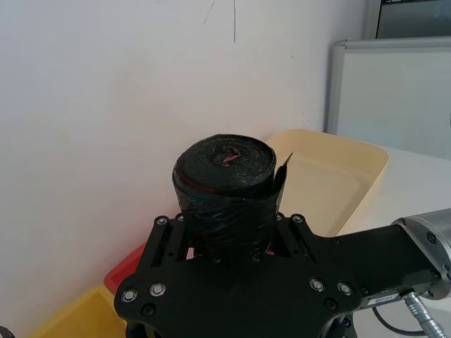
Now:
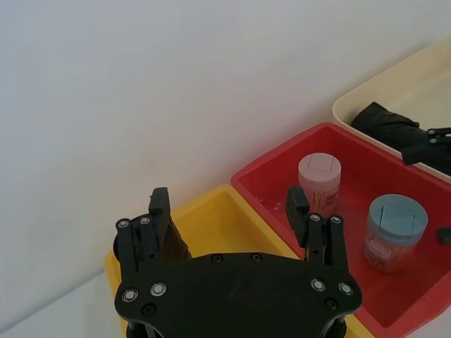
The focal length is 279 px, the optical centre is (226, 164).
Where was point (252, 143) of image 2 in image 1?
[129, 237]
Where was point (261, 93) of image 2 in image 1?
[133, 193]
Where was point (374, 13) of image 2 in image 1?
[225, 122]
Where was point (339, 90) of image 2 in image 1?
hidden
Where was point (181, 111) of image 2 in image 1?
[48, 221]
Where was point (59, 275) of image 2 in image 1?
out of view
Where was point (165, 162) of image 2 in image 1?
[31, 273]
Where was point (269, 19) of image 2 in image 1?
[133, 135]
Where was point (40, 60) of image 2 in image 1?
out of view
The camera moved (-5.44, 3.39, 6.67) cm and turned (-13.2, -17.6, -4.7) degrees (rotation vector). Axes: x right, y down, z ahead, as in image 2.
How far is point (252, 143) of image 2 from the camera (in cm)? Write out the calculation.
Same point in image 1: (129, 237)
Lens distortion: small
Corrected for the turn = (129, 237) rotated by (13.2, 17.6, 4.7) degrees = (217, 164)
Disparity in x = 217 − 252 = -35 px
Pixels from centre = 217 − 226 = -9 px
Depth = (focal length × move right − pixels from centre × move ahead) / disparity = (279 × (-5.44) − (-9) × 6.67) / (-35) = (-1517.76 − (-60.03)) / (-35) = -1457.73 / (-35) = 41.6 cm
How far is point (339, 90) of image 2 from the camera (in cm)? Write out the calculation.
Same point in image 1: hidden, so can't triangulate
Depth by eye ≈ 45.4 cm
